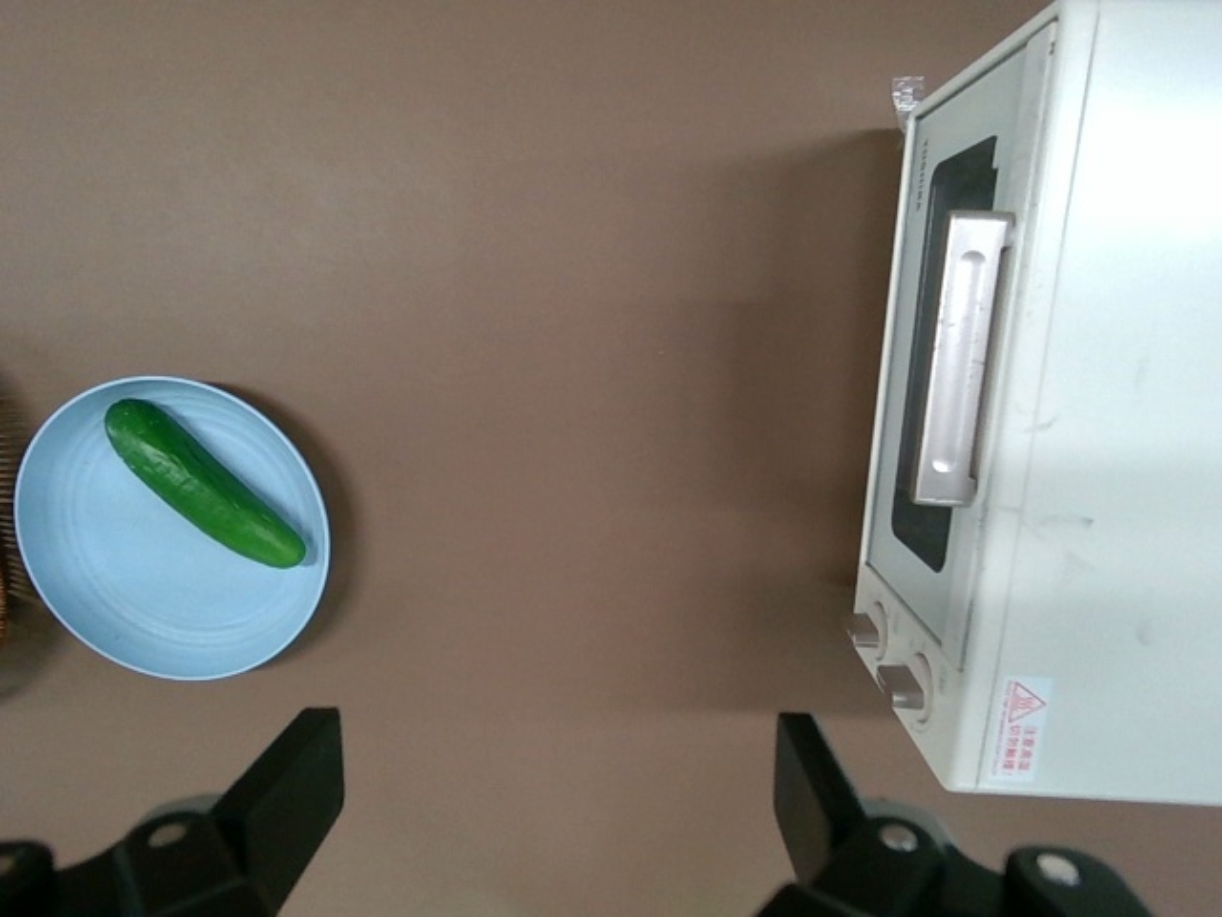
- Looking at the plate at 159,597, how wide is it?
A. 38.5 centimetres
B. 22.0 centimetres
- B.
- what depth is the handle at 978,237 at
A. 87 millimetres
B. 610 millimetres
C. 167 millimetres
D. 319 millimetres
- D.
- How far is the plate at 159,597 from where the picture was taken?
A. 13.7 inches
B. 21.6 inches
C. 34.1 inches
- B.
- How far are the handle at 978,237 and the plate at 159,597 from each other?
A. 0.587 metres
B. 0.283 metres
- A.
